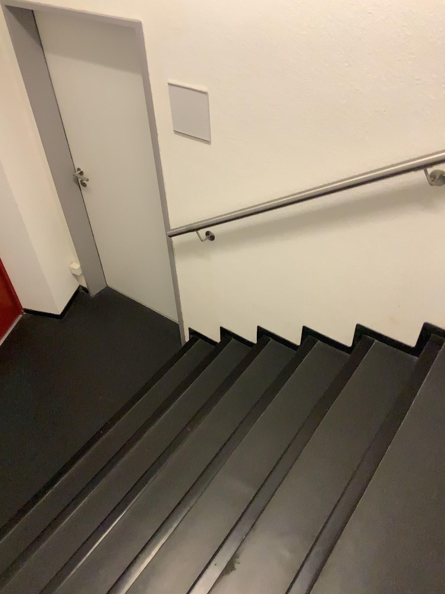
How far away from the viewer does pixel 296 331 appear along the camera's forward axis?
2.57 m

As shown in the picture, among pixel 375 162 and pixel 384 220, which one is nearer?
pixel 375 162

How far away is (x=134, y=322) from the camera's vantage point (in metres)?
3.57

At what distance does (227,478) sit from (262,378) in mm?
639

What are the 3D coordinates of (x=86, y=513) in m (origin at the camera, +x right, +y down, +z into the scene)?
(-0.60, 0.98, 2.17)

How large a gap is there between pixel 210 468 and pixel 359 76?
156cm

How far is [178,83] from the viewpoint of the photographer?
208 cm

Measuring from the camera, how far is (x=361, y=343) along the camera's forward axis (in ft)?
7.52

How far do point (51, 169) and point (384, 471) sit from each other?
8.53 ft

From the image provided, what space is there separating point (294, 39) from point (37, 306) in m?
2.68

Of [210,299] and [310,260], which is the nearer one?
[310,260]

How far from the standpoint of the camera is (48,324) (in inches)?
142

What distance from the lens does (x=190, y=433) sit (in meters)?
2.35

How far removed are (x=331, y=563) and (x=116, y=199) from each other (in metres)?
2.40

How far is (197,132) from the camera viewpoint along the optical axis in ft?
7.17

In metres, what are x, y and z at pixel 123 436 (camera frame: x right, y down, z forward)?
(-0.53, 0.78, 2.65)

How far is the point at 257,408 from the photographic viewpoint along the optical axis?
2.30m

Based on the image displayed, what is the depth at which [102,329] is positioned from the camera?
11.6 ft

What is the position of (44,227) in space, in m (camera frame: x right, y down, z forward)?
(-1.17, -0.42, 3.23)

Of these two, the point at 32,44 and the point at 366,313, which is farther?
the point at 32,44

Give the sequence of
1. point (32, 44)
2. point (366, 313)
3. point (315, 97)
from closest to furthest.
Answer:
point (315, 97) → point (366, 313) → point (32, 44)

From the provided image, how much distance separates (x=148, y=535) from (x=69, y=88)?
232 centimetres

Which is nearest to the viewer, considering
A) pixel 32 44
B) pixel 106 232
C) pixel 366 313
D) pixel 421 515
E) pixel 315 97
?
pixel 421 515
